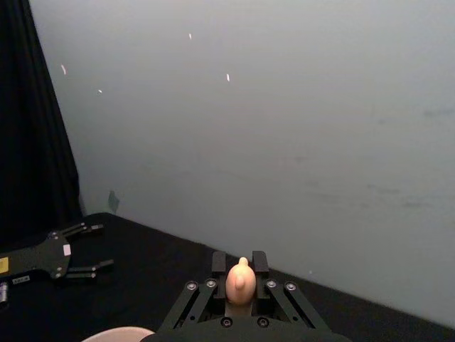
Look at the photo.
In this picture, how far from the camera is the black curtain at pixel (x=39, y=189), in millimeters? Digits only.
923
